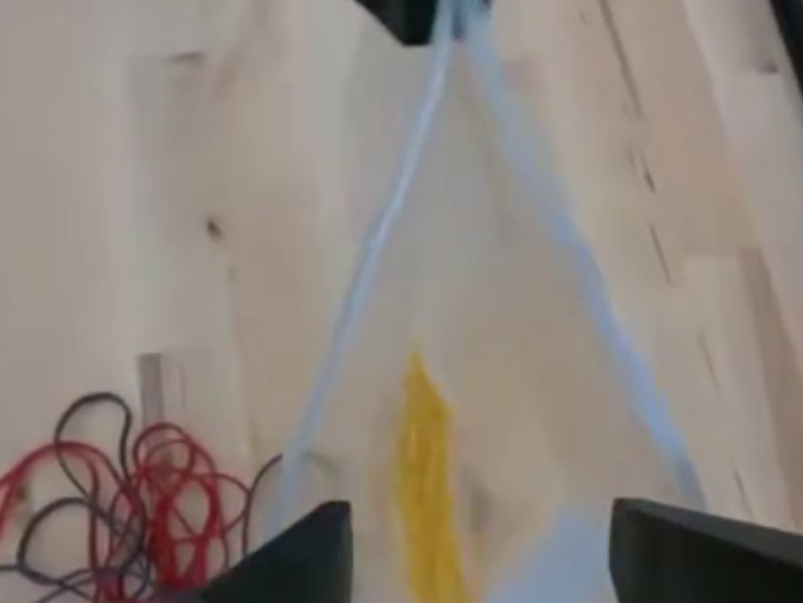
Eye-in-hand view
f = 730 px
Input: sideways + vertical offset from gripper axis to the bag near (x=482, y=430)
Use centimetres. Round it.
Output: 2 centimetres right / 7 centimetres down
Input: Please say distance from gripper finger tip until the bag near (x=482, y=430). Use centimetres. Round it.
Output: 22 centimetres
